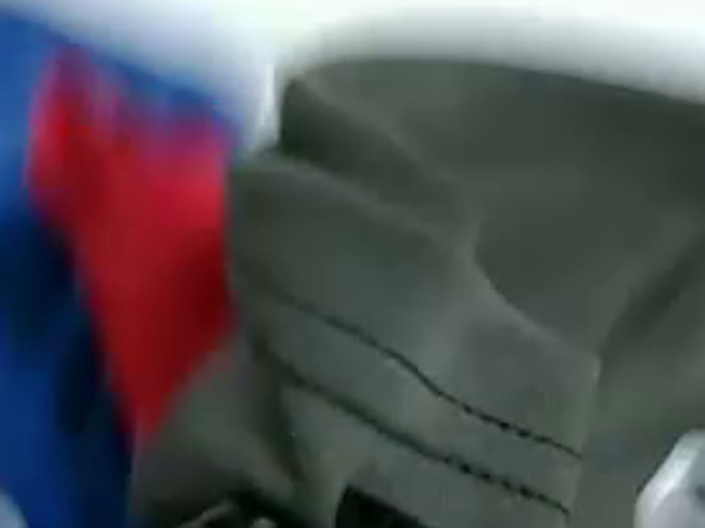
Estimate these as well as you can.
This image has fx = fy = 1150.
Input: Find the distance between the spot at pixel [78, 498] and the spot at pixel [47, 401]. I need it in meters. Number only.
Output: 0.022
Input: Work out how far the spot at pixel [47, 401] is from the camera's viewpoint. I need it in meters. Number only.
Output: 0.248
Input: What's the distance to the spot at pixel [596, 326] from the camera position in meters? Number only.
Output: 0.259
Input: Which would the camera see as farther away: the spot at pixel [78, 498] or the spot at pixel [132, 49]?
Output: spot at pixel [132, 49]
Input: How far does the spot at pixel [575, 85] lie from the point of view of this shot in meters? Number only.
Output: 0.261
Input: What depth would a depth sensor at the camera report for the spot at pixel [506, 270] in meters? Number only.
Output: 0.258
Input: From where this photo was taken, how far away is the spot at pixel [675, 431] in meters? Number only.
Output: 0.260
